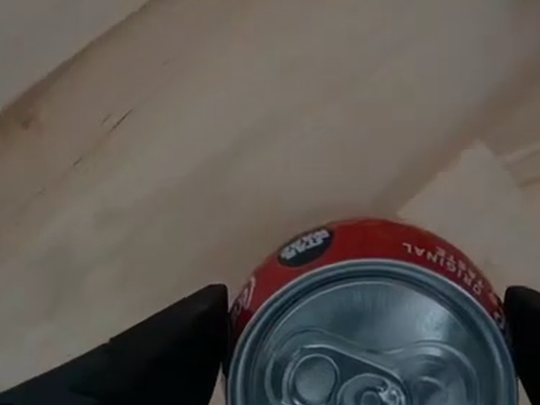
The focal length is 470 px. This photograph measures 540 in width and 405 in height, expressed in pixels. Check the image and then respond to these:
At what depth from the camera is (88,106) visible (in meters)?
0.205

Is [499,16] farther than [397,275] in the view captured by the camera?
Yes

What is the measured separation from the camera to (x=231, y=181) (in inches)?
8.24

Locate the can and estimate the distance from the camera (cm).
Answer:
(369, 361), 8.7 cm

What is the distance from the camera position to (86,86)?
20.5cm

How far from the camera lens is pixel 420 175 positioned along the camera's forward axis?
0.711ft

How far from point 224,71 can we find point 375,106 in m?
0.070

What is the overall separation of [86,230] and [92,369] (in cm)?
14.7

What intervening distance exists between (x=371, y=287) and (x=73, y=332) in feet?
0.519

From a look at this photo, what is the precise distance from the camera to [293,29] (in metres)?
0.213

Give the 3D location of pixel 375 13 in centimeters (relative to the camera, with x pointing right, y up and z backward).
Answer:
(5.0, 8.8, -21.7)

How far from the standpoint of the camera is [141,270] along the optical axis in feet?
0.673

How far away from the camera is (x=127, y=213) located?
20.5 centimetres

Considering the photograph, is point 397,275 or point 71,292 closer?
point 397,275

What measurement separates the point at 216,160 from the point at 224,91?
0.100 feet

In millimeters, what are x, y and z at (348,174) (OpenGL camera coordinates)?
(37, 13, -214)

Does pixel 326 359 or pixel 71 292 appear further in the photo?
pixel 71 292

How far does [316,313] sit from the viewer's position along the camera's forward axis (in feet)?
0.291
